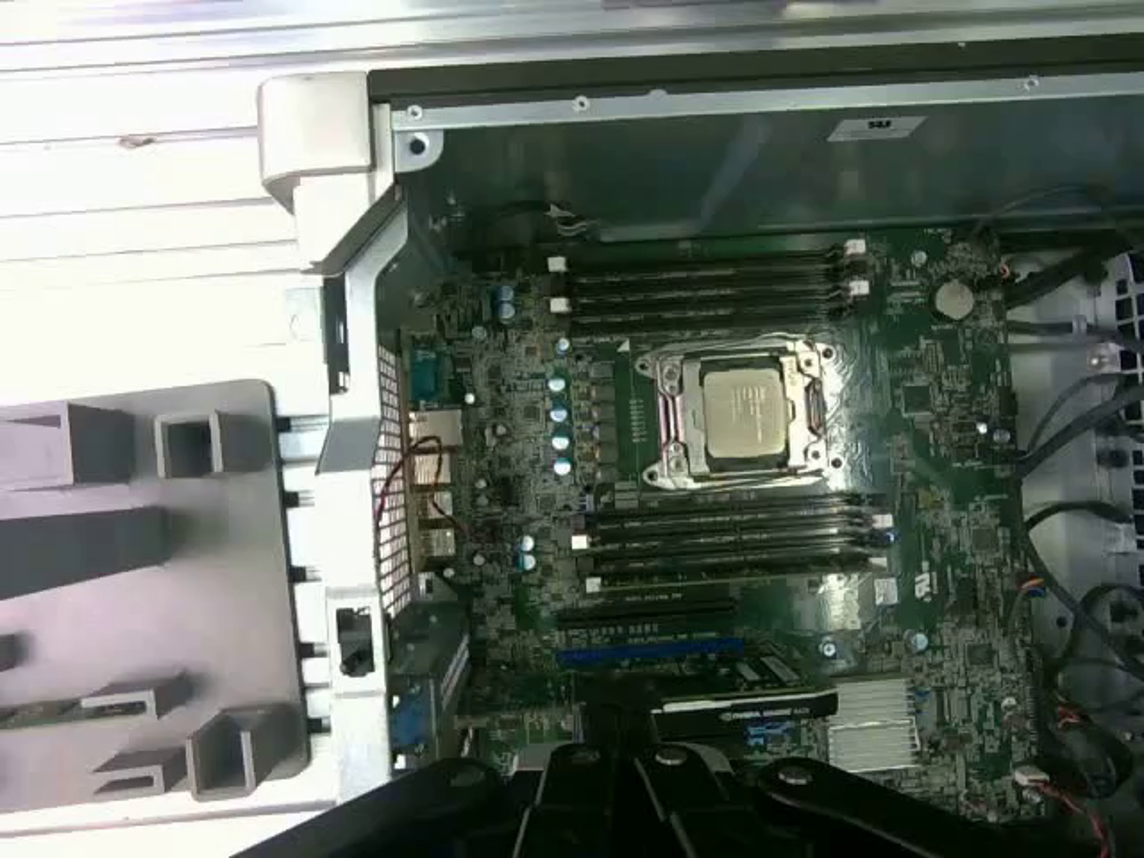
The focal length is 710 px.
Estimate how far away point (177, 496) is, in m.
0.36
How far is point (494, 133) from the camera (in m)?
0.22
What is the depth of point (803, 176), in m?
0.29
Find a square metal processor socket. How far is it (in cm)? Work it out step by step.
Position in the image: (744, 403)
Opposite edges: (745, 369), (745, 458)
Apparent span = 458 - 369 = 89 px
True span ≈ 4.4 cm
Depth = focal length · true span / apparent span = 710 · 4.4 / 89 = 35.1 cm
